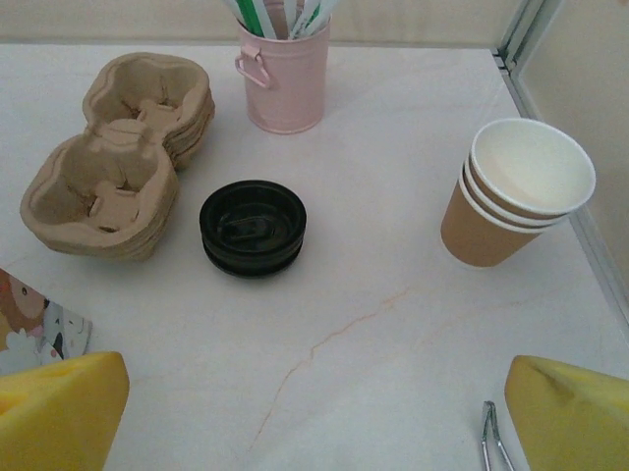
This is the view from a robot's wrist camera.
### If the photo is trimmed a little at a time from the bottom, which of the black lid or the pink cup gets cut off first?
the black lid

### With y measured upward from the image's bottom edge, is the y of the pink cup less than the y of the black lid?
no

